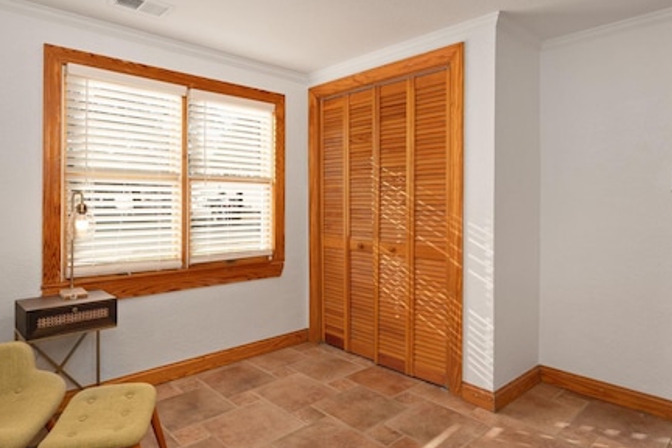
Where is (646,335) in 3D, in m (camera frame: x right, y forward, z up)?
(2.01, 3.02, -0.71)

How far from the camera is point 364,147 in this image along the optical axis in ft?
12.4

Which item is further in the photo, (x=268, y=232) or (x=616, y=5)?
(x=268, y=232)

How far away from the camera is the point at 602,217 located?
3.17m

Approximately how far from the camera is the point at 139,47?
312 cm

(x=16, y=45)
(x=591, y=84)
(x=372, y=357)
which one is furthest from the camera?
(x=372, y=357)

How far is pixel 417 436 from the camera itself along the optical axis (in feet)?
8.81

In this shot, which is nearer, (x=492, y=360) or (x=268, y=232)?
(x=492, y=360)

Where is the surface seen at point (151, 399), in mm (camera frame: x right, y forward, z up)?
(-888, 2172, -835)

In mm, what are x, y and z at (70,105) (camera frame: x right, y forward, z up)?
(-1753, 2857, 789)

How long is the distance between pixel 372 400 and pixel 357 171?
1.81 metres

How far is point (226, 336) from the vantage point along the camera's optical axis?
376cm

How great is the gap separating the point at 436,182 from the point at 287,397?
1854 mm

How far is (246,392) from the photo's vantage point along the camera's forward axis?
3.23 meters

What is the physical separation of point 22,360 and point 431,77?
309 cm

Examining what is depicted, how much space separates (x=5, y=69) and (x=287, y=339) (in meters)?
2.99

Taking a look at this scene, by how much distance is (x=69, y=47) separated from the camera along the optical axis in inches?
111

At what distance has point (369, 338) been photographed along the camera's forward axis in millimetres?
3856

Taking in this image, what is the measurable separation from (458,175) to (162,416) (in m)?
2.50

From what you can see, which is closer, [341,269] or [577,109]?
[577,109]

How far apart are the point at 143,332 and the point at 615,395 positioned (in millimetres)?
3295

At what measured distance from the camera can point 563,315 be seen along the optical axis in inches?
133

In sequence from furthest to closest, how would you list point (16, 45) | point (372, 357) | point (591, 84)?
point (372, 357)
point (591, 84)
point (16, 45)
